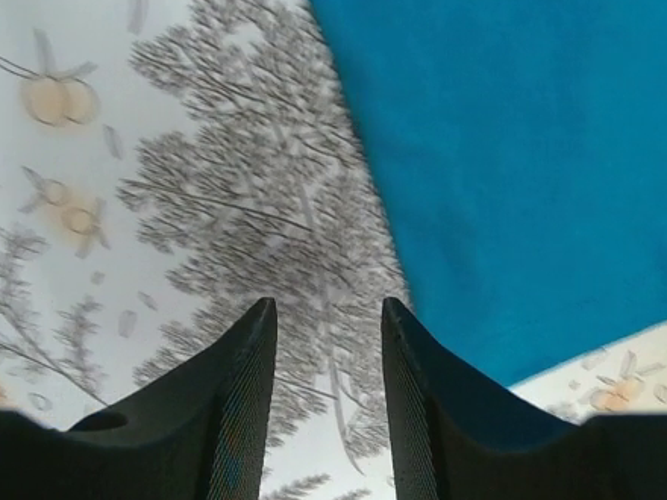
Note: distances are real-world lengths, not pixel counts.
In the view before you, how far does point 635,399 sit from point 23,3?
0.22m

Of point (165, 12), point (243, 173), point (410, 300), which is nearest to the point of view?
point (165, 12)

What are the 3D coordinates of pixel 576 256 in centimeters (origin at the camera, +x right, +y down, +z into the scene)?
(6.9, 0.2, 17.0)

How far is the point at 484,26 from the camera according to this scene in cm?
13.1

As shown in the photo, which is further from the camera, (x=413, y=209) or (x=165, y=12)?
(x=413, y=209)

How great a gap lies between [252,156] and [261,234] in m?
0.02

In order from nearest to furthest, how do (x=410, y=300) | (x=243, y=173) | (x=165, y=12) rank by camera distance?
(x=165, y=12), (x=243, y=173), (x=410, y=300)

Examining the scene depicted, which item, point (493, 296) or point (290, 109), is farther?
point (493, 296)

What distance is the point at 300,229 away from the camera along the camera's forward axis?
0.15m

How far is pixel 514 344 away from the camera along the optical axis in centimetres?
18.5

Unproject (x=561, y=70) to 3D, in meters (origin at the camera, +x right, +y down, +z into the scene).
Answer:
(0.054, -0.043, 0.139)

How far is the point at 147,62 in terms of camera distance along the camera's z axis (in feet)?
0.42

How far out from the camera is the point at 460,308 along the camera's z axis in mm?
174

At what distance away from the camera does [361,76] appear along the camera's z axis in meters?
0.13

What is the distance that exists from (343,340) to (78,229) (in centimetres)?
7.9

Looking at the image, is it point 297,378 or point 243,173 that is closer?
point 243,173

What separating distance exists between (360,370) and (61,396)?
0.09m

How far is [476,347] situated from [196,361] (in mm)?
107

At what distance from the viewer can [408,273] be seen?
16.6cm

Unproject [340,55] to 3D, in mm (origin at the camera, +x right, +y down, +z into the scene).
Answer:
(2, -43, 131)

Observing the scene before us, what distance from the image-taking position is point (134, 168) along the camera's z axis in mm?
140

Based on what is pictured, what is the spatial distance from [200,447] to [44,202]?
98 millimetres

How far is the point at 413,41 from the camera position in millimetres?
131
